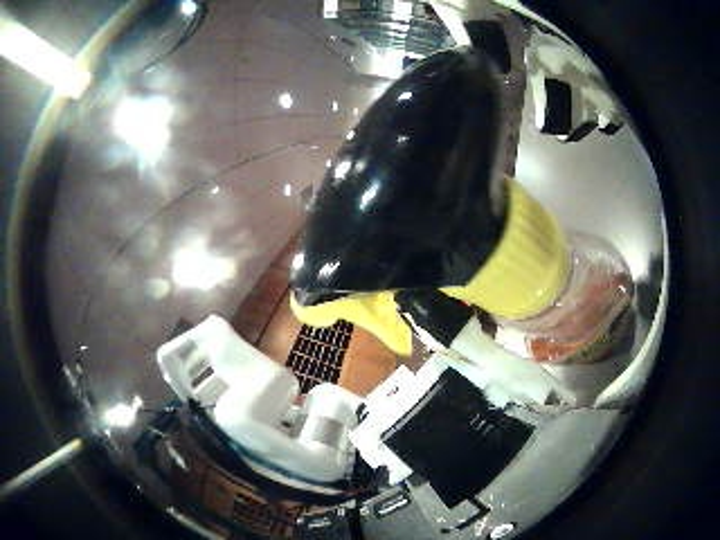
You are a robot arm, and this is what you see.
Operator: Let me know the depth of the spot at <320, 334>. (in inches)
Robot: Around 109.9 in.
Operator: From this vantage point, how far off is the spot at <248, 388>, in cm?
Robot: Around 19.6 cm.
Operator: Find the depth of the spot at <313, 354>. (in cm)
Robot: Around 255.8 cm.
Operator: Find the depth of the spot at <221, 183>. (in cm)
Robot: Around 170.2 cm.
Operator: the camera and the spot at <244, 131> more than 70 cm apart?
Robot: Yes.
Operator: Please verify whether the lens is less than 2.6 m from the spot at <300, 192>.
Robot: No.
